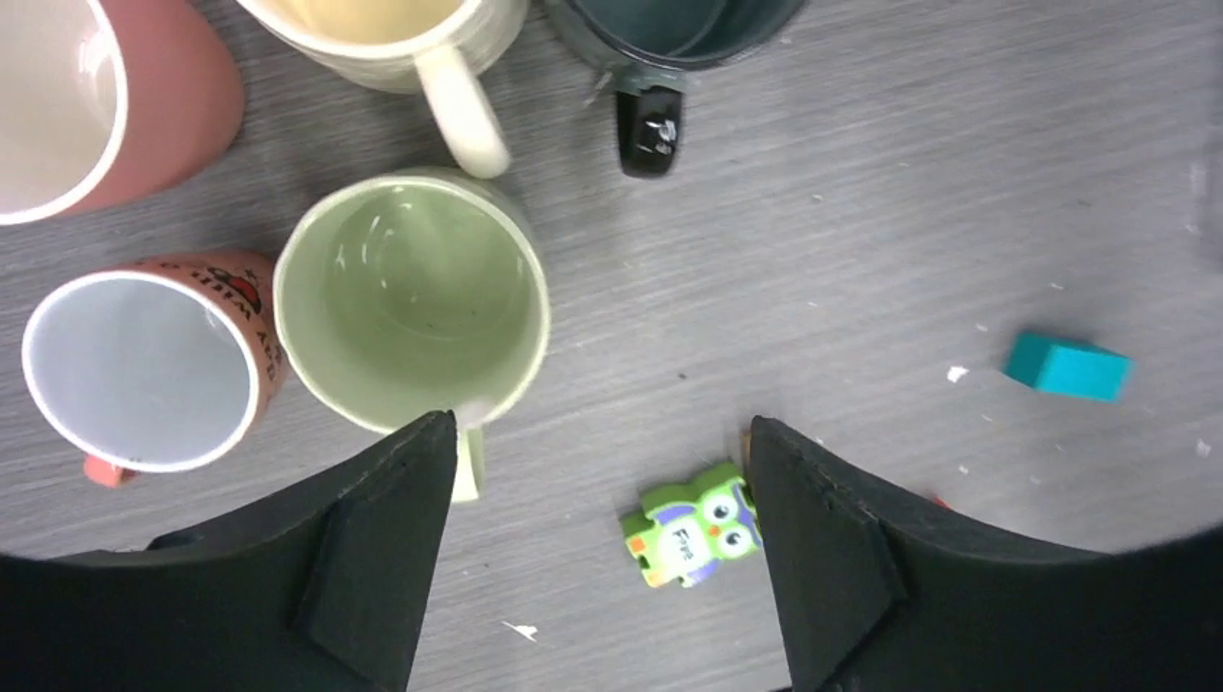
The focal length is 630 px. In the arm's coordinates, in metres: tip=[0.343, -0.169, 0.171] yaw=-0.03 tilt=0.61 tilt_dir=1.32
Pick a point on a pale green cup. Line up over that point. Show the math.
Pale green cup: at (410, 287)
Going straight down, the gripper lands at: (556, 298)
Gap right in the image ≈ -0.065 m
Gap up in the image ≈ 0.008 m
Image right, in the arm's axes = (cos(yaw), sin(yaw)) = (cos(-0.03), sin(-0.03)) = (1.000, -0.030)
Image up, in the arm's axes = (-sin(yaw), cos(yaw)) = (0.030, 1.000)
Move = gap right · image right + gap up · image up = -0.065 · (1.000, -0.030) + 0.008 · (0.030, 1.000) = (-0.065, 0.010) m
Target = tip + move = (0.343, -0.169) + (-0.065, 0.010) = (0.278, -0.159) m
Distance to move = √((-0.065)² + 0.010²) = 0.066 m
Lined up before the move (within 0.02 m)? 0.066 ≥ 0.02, so no
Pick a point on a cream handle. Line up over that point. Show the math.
Cream handle: at (465, 116)
Going straight down, the gripper lands at: (556, 298)
Gap right in the image ≈ -0.032 m
Gap up in the image ≈ 0.075 m
Image right, in the arm's axes = (cos(yaw), sin(yaw)) = (cos(-0.03), sin(-0.03)) = (1.000, -0.030)
Image up, in the arm's axes = (-sin(yaw), cos(yaw)) = (0.030, 1.000)
Move = gap right · image right + gap up · image up = -0.032 · (1.000, -0.030) + 0.075 · (0.030, 1.000) = (-0.030, 0.076) m
Target = tip + move = (0.343, -0.169) + (-0.030, 0.076) = (0.313, -0.093) m
Distance to move = √((-0.030)² + 0.076²) = 0.082 m
Lined up before the move (within 0.02 m)? 0.082 ≥ 0.02, so no
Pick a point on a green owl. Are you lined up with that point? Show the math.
Green owl: at (694, 529)
Going straight down, the gripper lands at: (556, 298)
Gap right in the image ≈ 0.068 m
Gap up in the image ≈ -0.123 m
Image right, in the arm's axes = (cos(yaw), sin(yaw)) = (cos(-0.03), sin(-0.03)) = (1.000, -0.030)
Image up, in the arm's axes = (-sin(yaw), cos(yaw)) = (0.030, 1.000)
Move = gap right · image right + gap up · image up = 0.068 · (1.000, -0.030) + (-0.123) · (0.030, 1.000) = (0.064, -0.125) m
Target = tip + move = (0.343, -0.169) + (0.064, -0.125) = (0.407, -0.294) m
Distance to move = √(0.064² + (-0.125)²) = 0.140 m
Lined up (within 0.02 m)? 0.140 ≥ 0.02, so no
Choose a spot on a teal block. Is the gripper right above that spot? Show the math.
Teal block: at (1063, 366)
Going straight down, the gripper lands at: (556, 298)
Gap right in the image ≈ 0.256 m
Gap up in the image ≈ -0.038 m
Image right, in the arm's axes = (cos(yaw), sin(yaw)) = (cos(-0.03), sin(-0.03)) = (1.000, -0.030)
Image up, in the arm's axes = (-sin(yaw), cos(yaw)) = (0.030, 1.000)
Move = gap right · image right + gap up · image up = 0.256 · (1.000, -0.030) + (-0.038) · (0.030, 1.000) = (0.255, -0.046) m
Target = tip + move = (0.343, -0.169) + (0.255, -0.046) = (0.598, -0.215) m
Distance to move = √(0.255² + (-0.046)²) = 0.259 m
Lined up (within 0.02 m)? 0.259 ≥ 0.02, so no
